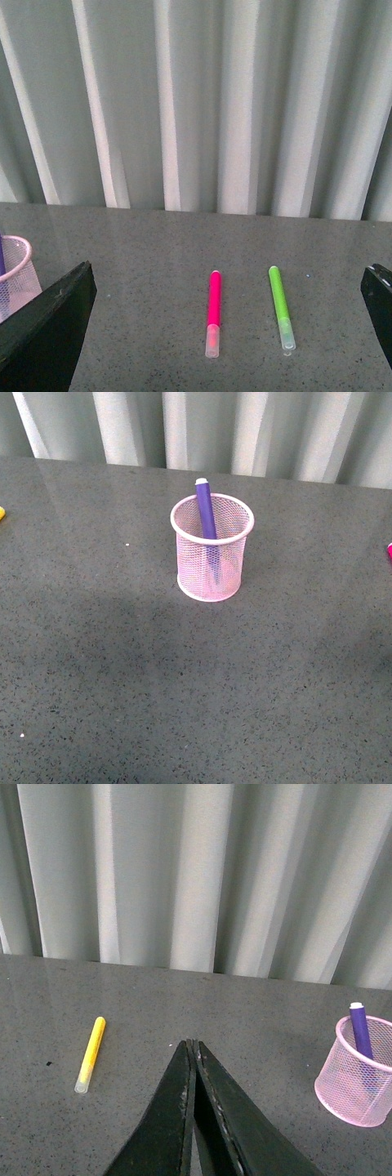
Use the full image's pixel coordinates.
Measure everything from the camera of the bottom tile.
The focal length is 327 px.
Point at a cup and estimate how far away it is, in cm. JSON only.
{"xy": [367, 1071], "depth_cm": 33.2}
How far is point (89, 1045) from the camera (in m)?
0.444
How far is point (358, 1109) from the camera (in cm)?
35.9
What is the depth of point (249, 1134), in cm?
6.3
